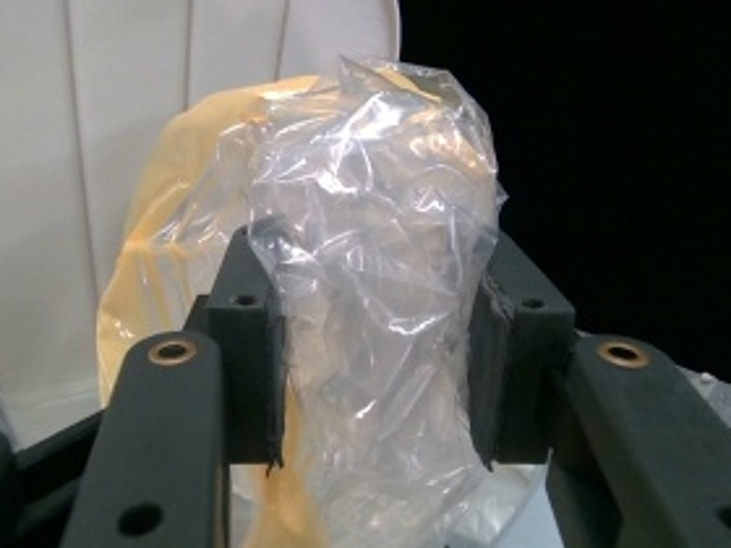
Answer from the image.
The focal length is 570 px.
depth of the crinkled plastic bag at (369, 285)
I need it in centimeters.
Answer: 9.5 centimeters
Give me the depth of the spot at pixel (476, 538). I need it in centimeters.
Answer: 15.6 centimeters
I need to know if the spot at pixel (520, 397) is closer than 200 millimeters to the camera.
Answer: yes
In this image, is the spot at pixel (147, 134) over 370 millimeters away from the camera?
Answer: no
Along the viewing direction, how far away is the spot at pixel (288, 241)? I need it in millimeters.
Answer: 97 millimeters
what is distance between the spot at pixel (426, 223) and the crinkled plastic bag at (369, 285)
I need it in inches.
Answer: 0.6 inches
